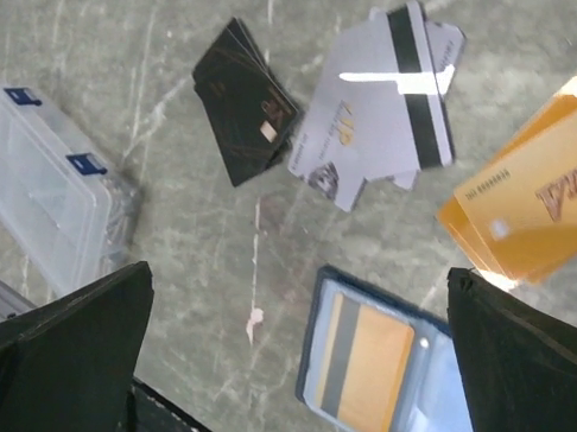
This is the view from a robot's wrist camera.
If the arm must stay on the far side of the tucked gold card at 367,349 from the black VIP card at 252,109, which side of the tucked gold card at 367,349 should it be on, right or left? -> right
Suppose the tucked gold card at 367,349 stays put and the black VIP card at 252,109 is blown toward it. Would the black VIP card at 252,109 drift to the right in the photo? -> yes
Suppose the card holder at 378,382 gets nudged to the left in the picture; would it end up more centred? -> yes
Tearing strips off a print of this image starting at its top, which of the tucked gold card at 367,349 or the black VIP card at 252,109 is torn away first? -> the black VIP card
If a hook dragged the card holder at 378,382 horizontally until it lined up with the picture's centre, would it move left or right? -> left
